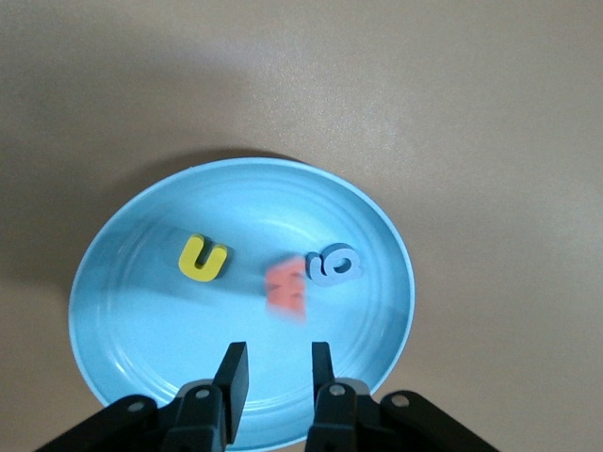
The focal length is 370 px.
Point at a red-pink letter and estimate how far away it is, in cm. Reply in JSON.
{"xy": [286, 286], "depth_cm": 22.9}
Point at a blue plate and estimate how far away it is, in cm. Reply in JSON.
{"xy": [114, 312], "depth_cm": 20.5}
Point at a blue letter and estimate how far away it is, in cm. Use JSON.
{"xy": [334, 266], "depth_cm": 22.8}
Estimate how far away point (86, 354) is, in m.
0.199
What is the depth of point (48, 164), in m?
0.185
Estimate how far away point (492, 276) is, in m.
0.262
